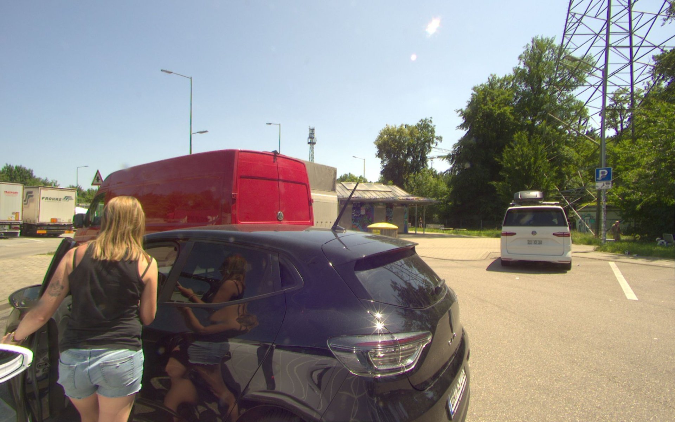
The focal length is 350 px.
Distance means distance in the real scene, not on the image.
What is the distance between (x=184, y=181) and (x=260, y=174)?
53.8 inches

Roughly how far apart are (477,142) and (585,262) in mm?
42131

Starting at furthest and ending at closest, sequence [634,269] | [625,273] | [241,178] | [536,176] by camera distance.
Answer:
[536,176] → [634,269] → [625,273] → [241,178]

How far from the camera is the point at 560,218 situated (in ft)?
31.6

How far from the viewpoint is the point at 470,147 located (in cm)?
5273

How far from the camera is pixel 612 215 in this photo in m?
35.0

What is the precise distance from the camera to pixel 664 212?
959 inches

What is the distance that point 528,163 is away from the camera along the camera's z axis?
31.3 metres

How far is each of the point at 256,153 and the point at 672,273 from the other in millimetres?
11640

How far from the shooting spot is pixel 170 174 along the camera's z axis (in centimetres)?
587

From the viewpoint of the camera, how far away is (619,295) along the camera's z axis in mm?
6753

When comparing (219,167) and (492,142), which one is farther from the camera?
(492,142)

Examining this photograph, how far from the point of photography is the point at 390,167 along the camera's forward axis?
65.4 meters

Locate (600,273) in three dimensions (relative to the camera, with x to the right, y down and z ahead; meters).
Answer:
(7.42, 1.51, 9.76)

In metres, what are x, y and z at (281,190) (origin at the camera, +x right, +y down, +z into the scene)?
(-0.92, -0.42, 5.59)

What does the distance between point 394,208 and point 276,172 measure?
25.4 metres

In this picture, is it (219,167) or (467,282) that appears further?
(467,282)

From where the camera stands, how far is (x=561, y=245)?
9.66m

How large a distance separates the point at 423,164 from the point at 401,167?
4.05 meters

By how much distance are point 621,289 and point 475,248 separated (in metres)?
10.2

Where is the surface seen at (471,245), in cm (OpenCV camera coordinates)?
(723, 149, 1873)

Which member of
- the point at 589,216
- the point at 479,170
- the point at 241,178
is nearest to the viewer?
the point at 241,178

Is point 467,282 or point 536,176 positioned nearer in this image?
point 467,282
